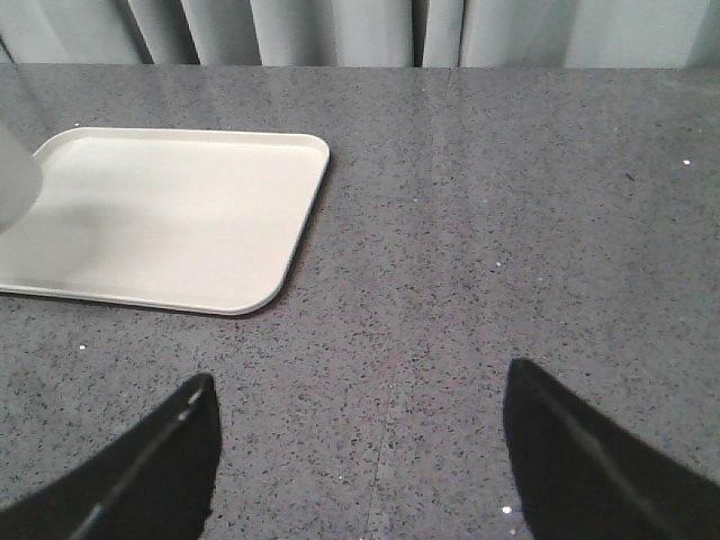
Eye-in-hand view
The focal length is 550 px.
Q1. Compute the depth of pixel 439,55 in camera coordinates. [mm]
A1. 632 mm

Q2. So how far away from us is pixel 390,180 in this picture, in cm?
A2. 49.9 cm

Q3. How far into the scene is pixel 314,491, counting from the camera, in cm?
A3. 31.3 cm

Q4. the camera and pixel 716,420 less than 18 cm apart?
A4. no

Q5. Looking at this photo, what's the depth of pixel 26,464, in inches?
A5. 13.5 in

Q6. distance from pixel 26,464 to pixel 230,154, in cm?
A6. 31.8 cm

